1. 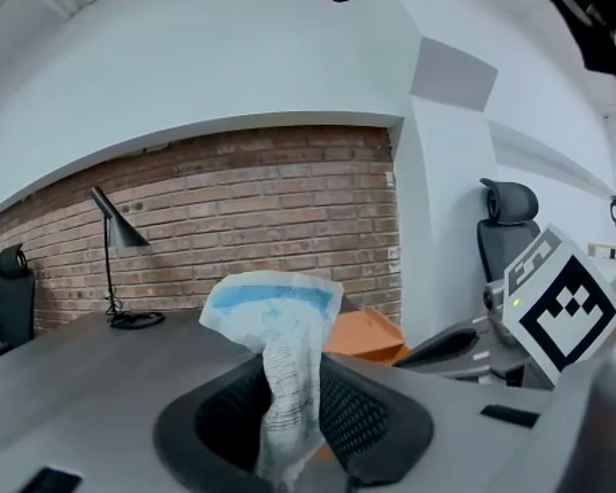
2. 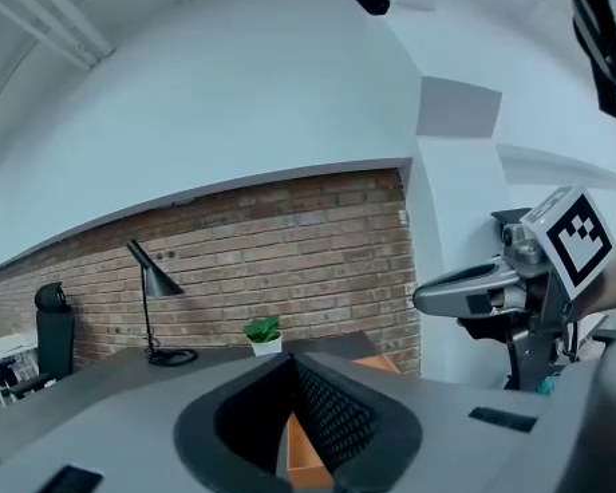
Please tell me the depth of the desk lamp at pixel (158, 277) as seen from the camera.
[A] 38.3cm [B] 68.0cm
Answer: [B]
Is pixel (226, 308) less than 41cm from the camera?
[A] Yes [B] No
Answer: [B]
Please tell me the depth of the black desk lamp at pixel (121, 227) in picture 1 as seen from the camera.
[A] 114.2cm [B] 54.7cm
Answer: [B]
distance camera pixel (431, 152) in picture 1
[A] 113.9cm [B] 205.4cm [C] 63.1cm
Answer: [C]
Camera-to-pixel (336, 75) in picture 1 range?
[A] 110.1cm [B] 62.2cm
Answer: [B]
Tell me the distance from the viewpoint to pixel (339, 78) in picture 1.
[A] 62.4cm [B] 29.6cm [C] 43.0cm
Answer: [A]
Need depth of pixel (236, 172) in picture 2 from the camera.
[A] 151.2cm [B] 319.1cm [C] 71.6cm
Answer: [C]
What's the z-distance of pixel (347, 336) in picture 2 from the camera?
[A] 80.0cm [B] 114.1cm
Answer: [A]
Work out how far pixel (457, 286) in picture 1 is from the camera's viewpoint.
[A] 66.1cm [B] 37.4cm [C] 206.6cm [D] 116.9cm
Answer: [A]
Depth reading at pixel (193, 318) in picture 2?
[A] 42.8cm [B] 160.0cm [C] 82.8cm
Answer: [C]
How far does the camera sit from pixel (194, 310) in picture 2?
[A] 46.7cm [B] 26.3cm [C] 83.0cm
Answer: [C]
